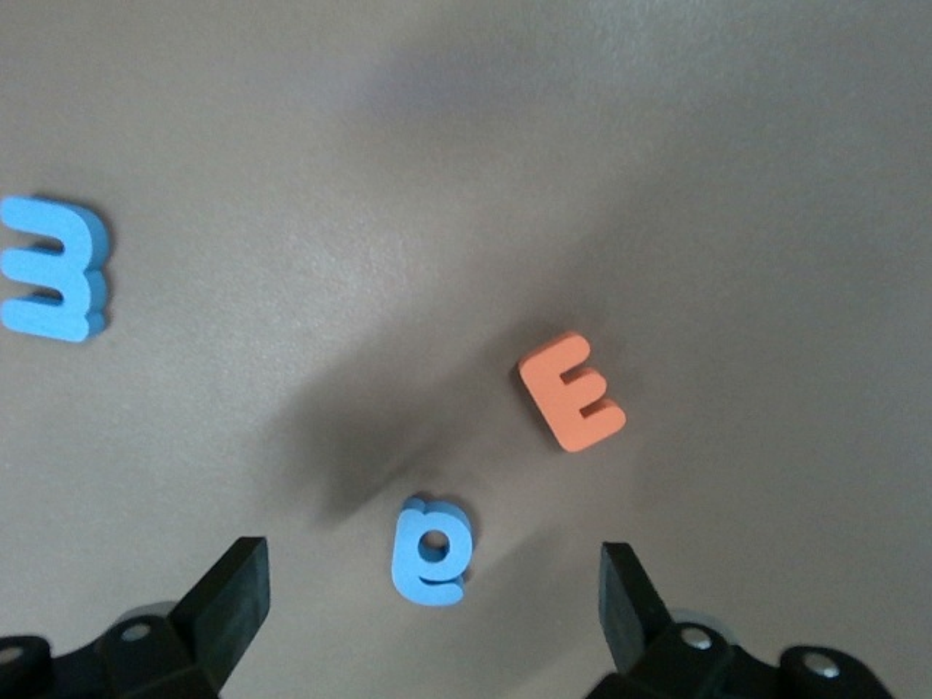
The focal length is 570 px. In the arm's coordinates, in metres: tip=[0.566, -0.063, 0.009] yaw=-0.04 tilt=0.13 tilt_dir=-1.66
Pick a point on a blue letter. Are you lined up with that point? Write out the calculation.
Blue letter: pixel (425, 574)
Spot straight below the gripper: (437, 547)
Offset right in the image ≈ -0.004 m
Offset up in the image ≈ -0.008 m
Image right, in the arm's axes = (cos(yaw), sin(yaw)) = (cos(-0.04), sin(-0.04)) = (0.999, -0.040)
Image up, in the arm's axes = (-sin(yaw), cos(yaw)) = (0.040, 0.999)
Move = offset right × image right + offset up × image up = -0.004 × (0.999, -0.040) + (-0.008) × (0.040, 0.999) = (-0.004, -0.008) m
New position = tip + move = (0.566, -0.063) + (-0.004, -0.008) = (0.562, -0.071) m
Distance to move = √((-0.004)² + (-0.008)²) = 0.009 m
Lined up (within 0.02 m)? 0.009 < 0.02, so yes
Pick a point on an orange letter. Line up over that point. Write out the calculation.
Orange letter: pixel (568, 392)
Spot straight below the gripper: (437, 547)
Offset right in the image ≈ 0.039 m
Offset up in the image ≈ 0.052 m
Image right, in the arm's axes = (cos(yaw), sin(yaw)) = (cos(-0.04), sin(-0.04)) = (0.999, -0.040)
Image up, in the arm's axes = (-sin(yaw), cos(yaw)) = (0.040, 0.999)
Move = offset right × image right + offset up × image up = 0.039 × (0.999, -0.040) + 0.052 × (0.040, 0.999) = (0.041, 0.050) m
New position = tip + move = (0.566, -0.063) + (0.041, 0.050) = (0.607, -0.013) m
Distance to move = √(0.041² + 0.050²) = 0.065 m
Lined up before the move (within 0.02 m)? 0.065 ≥ 0.02, so no
